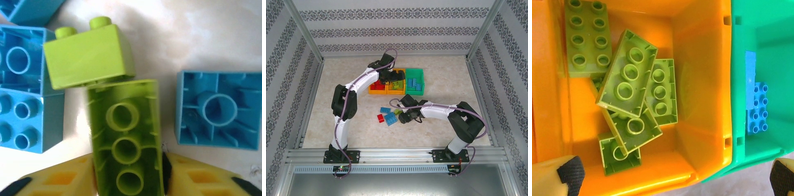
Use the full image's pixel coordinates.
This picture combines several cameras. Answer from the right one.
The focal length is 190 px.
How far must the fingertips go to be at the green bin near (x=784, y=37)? 20.1 centimetres
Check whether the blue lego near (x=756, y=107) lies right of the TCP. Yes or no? yes
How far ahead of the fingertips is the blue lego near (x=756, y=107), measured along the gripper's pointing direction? 13.4 centimetres
